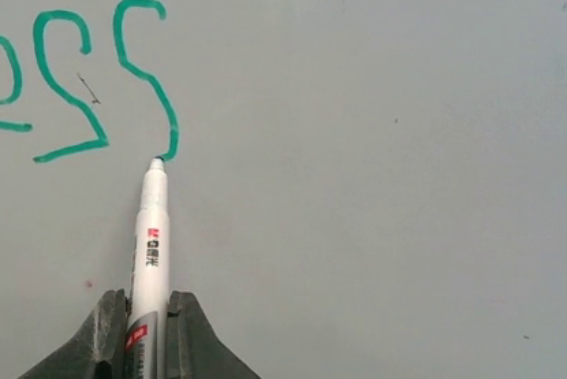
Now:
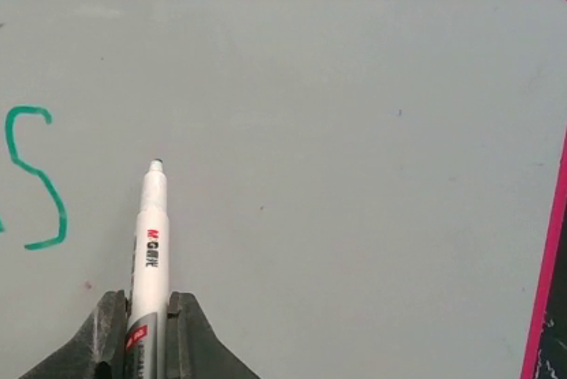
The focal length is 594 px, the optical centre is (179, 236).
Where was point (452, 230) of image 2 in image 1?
out of view
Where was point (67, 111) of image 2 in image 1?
[183, 4]
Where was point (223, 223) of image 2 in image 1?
[351, 138]
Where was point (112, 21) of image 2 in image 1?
out of view
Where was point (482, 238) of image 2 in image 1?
out of view
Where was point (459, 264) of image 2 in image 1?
out of view
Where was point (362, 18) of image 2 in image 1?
out of view
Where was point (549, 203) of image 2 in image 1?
out of view
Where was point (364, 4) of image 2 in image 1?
out of view
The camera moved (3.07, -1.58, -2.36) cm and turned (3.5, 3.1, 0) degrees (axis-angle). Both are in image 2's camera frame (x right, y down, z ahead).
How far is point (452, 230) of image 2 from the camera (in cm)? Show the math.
In image 1: out of view, so can't triangulate
Depth by eye ~ 24.5 cm
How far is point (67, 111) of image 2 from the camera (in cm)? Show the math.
In image 1: (183, 4)
Lens distortion: small
Corrected for the turn = (183, 4) rotated by (-3.5, -3.1, 0) degrees = (151, 45)
Shift in x = 151 - 67 = 84 px
Pixels from centre = 151 - 179 = -28 px
Depth = (focal length * move right - pixels from centre * move ahead) / shift = (594 * 3.07 - (-28) * (-2.36)) / 84 = (1823.58 - 66.08) / 84 = 1757.5 / 84 = 20.9 cm
